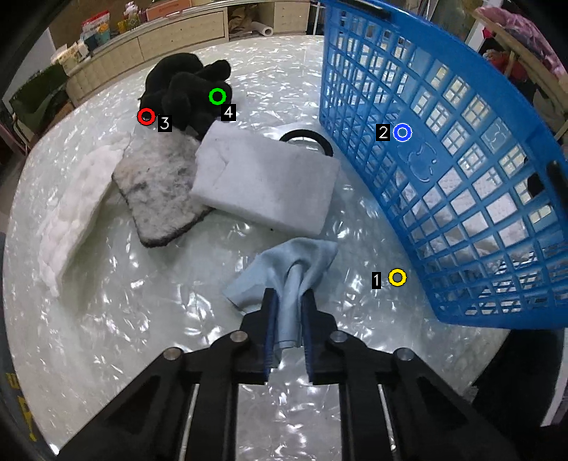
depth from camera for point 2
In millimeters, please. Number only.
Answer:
93
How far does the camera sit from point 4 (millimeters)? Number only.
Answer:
144
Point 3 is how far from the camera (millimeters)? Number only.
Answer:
148
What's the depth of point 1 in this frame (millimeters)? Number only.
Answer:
140
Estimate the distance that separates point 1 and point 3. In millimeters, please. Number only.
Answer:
255
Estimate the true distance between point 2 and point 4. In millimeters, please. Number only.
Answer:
141
